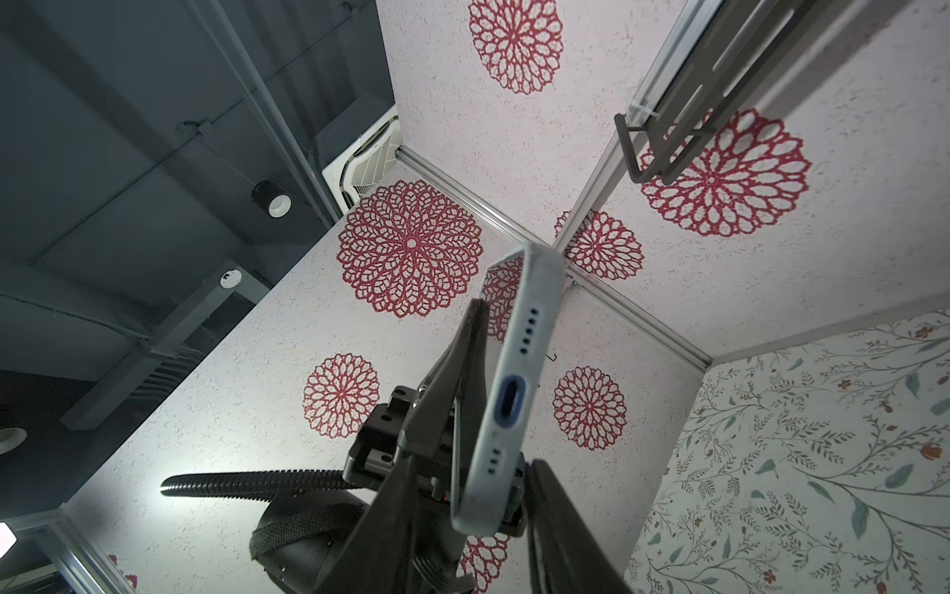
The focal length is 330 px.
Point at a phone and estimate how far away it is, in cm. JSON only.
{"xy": [522, 287], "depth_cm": 8.3}
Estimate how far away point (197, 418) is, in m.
0.720
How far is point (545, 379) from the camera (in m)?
0.781
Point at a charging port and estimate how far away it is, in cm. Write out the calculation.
Pixel: (512, 386)
Endpoints: (504, 426), (515, 375)
Apparent span = sqrt((515 - 504)**2 + (426 - 375)**2) = 52 px
Actual span ~ 1.2 cm
Depth = focal length * actual span / apparent span = 330 * 1.2 / 52 = 7.6 cm
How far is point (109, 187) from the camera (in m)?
2.099
